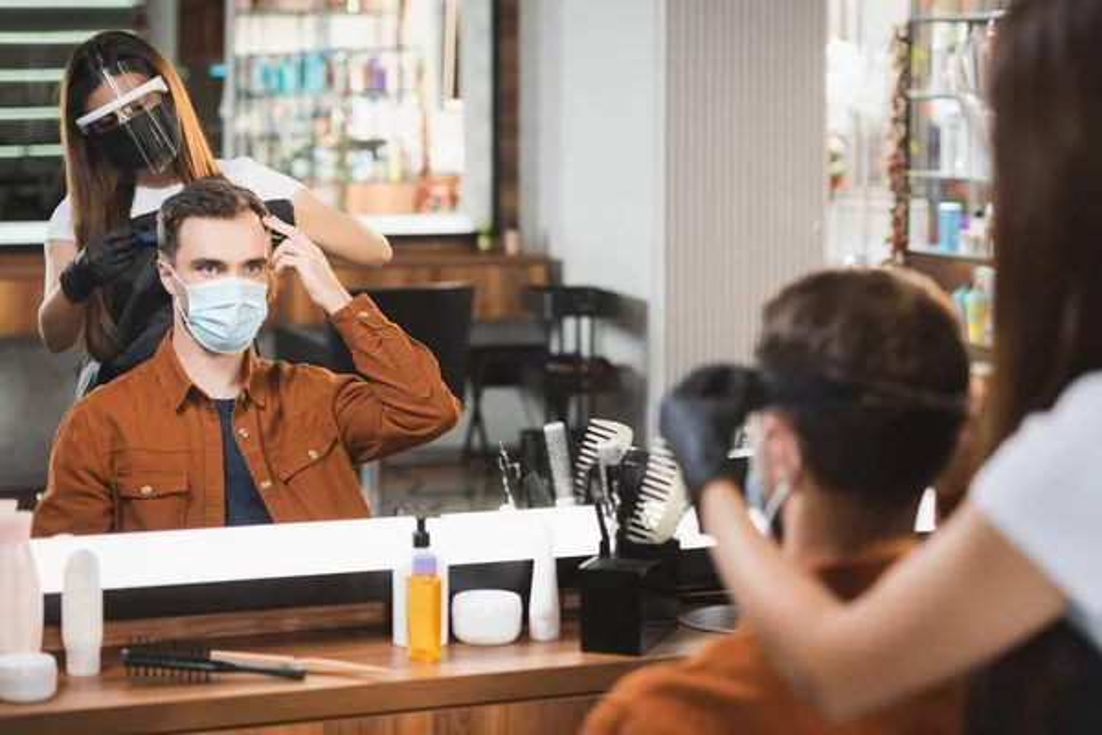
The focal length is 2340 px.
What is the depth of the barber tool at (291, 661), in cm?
257.8
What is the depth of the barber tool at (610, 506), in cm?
278.2
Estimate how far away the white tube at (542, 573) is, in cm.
273.5
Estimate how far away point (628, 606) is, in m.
2.665
